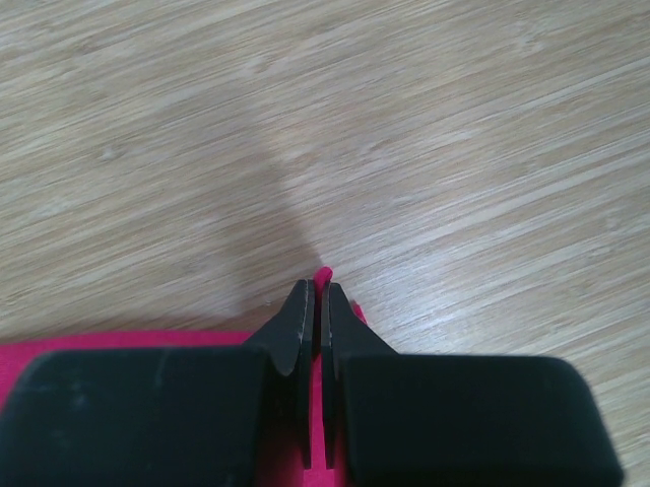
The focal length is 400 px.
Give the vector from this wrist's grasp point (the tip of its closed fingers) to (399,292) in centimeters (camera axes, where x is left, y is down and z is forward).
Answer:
(-3.3, 0.2, 1.3)

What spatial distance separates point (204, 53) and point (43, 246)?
97mm

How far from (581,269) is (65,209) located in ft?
0.688

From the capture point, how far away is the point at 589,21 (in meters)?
0.159

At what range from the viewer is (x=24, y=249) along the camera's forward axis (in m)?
0.152

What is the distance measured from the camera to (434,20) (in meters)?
0.156

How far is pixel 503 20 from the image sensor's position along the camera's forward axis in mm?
157

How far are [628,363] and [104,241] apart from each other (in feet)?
0.734

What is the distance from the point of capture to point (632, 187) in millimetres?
165

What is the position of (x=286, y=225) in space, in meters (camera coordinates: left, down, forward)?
(0.016, -0.007, 0.157)

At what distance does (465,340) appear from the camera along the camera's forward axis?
16.5 cm

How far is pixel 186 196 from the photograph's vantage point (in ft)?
0.506

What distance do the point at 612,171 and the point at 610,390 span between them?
0.308 ft

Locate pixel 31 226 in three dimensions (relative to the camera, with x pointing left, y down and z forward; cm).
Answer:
(11.3, -0.6, 15.1)

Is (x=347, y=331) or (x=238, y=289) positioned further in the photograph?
(x=238, y=289)

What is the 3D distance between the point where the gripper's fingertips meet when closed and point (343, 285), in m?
0.015

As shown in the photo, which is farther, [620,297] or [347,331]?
[620,297]

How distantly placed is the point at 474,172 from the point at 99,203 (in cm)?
14.9

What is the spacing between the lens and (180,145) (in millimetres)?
153

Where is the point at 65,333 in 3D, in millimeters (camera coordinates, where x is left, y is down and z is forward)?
(103, 36, 155)

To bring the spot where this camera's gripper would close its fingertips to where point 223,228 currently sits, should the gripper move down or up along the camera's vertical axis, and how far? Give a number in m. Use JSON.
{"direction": "up", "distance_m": 0.024}

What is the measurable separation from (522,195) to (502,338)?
6.0 centimetres

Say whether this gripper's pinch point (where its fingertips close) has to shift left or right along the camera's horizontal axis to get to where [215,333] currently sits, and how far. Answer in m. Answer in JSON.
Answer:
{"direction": "left", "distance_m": 0.041}

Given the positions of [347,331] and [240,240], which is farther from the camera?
[240,240]

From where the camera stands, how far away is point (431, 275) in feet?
0.533
